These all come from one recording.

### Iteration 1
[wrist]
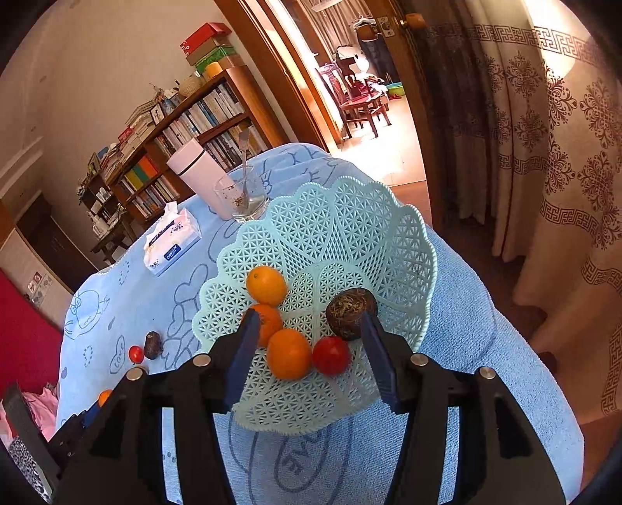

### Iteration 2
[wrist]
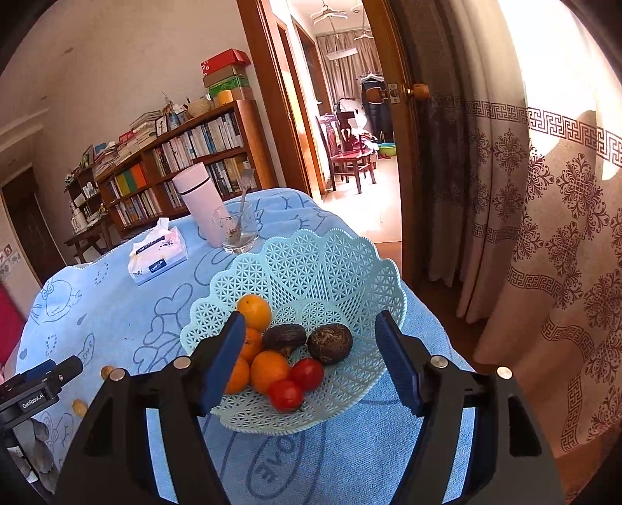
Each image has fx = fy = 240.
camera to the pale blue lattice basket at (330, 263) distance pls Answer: about 26 centimetres
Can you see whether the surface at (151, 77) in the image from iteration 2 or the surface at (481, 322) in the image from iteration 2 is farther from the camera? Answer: the surface at (151, 77) in the image from iteration 2
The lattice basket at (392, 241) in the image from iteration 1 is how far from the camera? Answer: about 18 centimetres
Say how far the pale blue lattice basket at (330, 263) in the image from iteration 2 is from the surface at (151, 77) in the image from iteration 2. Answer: about 181 centimetres
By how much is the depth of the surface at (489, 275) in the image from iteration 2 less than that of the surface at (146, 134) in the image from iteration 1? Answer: 46 centimetres
